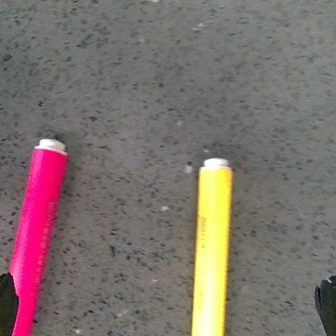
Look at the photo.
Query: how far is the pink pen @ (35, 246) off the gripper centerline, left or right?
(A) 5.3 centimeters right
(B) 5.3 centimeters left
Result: B
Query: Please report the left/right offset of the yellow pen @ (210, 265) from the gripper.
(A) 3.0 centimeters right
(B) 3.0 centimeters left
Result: A
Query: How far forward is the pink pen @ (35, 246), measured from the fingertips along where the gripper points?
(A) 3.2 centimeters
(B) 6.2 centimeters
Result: B
